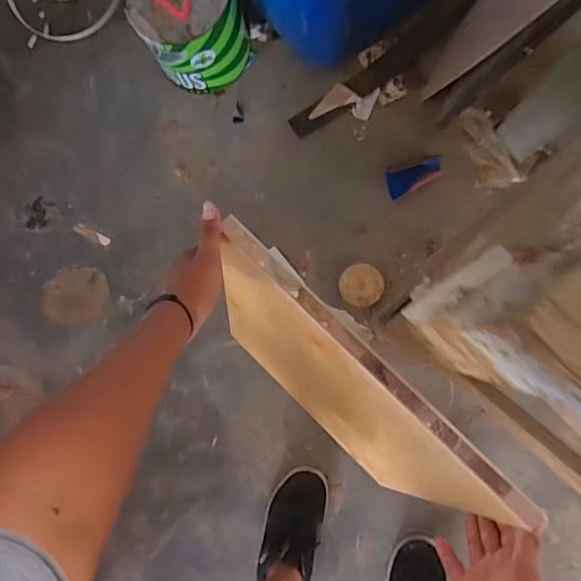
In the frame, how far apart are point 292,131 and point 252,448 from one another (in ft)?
2.123

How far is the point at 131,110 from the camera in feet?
3.760

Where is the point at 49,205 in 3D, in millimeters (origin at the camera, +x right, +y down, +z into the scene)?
(-531, -185, 1140)

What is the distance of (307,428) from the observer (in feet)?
3.473

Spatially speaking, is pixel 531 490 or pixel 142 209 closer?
pixel 531 490

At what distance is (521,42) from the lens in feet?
2.519

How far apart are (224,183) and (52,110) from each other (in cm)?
44.0

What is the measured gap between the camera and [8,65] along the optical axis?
118.2 cm

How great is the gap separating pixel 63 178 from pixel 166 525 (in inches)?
31.15

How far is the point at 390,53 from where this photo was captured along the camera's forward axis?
3.691 ft

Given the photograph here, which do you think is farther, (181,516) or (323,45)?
(181,516)

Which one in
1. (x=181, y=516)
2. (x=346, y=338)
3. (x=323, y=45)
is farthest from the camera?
(x=181, y=516)

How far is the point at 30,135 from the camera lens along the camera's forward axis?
116.7 cm

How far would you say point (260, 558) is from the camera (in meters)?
0.997

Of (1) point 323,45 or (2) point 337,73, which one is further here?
(2) point 337,73

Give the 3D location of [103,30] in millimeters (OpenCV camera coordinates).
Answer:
(-406, -562, 1157)

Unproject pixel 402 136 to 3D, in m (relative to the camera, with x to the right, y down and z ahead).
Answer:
(0.213, -0.295, 1.076)

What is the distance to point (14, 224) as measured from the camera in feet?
3.714

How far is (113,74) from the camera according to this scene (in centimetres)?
114.9

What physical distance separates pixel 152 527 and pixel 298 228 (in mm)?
700

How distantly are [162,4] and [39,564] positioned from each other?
0.961m

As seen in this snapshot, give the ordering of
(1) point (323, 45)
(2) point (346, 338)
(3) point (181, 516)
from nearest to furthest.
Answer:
(2) point (346, 338) < (1) point (323, 45) < (3) point (181, 516)

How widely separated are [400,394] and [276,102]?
2.638ft
